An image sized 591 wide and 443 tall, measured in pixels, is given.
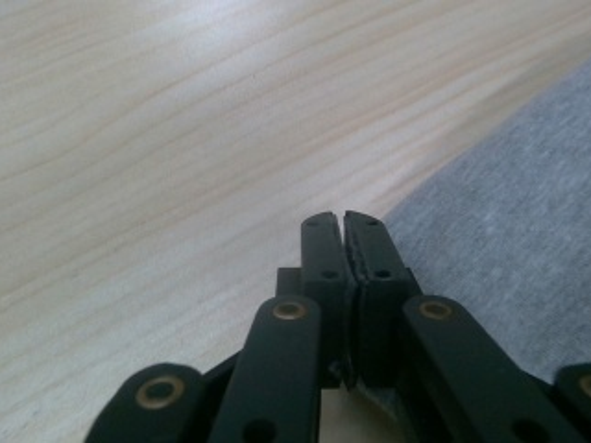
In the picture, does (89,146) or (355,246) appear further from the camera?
(89,146)

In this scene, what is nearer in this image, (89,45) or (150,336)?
(150,336)

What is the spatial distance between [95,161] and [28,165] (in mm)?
20

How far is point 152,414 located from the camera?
54 millimetres

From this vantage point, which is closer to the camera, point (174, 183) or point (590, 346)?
point (590, 346)

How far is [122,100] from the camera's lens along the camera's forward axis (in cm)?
13.7

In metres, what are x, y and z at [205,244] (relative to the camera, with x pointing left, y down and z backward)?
(0.026, 0.007, -0.118)

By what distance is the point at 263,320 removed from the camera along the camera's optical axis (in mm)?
69

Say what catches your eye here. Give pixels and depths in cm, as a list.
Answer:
- grey fabric (575, 229): 9.9 cm

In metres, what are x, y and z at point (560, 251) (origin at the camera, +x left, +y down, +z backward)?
(-0.066, 0.008, -0.097)

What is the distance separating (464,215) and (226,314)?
6.8cm

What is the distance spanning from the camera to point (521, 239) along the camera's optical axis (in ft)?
0.324

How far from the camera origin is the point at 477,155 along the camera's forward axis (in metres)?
0.110

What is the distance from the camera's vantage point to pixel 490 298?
94 millimetres

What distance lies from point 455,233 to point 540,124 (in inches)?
1.81

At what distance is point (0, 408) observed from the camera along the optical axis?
0.324ft

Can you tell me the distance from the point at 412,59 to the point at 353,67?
2.3 cm

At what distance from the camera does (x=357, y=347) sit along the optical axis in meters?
0.078
